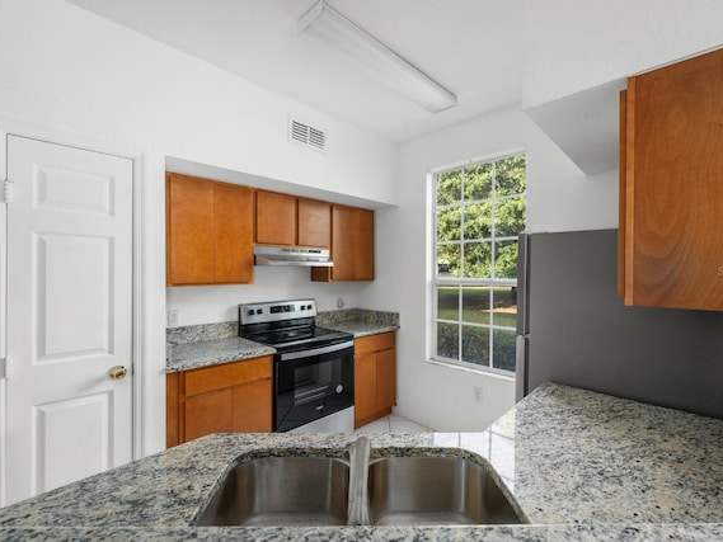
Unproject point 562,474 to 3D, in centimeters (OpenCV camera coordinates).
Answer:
(53, 53, 92)

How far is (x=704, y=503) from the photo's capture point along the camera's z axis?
0.80m

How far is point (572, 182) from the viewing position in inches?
91.7

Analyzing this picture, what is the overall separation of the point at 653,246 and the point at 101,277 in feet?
7.42

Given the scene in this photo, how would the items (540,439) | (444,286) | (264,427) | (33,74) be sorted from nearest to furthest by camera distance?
(540,439)
(33,74)
(264,427)
(444,286)

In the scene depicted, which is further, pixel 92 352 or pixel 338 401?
pixel 338 401

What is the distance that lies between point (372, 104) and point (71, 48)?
1.77 metres

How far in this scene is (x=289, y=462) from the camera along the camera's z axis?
97 cm

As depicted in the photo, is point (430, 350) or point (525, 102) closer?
point (525, 102)

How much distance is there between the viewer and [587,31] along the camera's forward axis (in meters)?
1.00

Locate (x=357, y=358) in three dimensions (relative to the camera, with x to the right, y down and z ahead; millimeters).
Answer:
(-33, 763, 3044)

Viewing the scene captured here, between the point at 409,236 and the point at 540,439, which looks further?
the point at 409,236

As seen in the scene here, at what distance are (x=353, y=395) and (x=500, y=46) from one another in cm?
265

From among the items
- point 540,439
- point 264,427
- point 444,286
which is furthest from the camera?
point 444,286

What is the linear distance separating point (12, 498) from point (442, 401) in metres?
2.72

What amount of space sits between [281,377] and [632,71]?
236 cm

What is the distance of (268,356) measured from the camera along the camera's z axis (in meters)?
2.41

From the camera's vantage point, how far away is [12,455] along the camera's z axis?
5.03ft

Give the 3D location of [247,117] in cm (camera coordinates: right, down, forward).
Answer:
(-75, -101, 231)

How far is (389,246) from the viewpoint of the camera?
11.5ft

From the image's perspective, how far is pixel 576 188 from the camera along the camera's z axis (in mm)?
2317

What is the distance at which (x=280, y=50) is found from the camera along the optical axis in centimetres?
197

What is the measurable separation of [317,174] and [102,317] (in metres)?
1.67
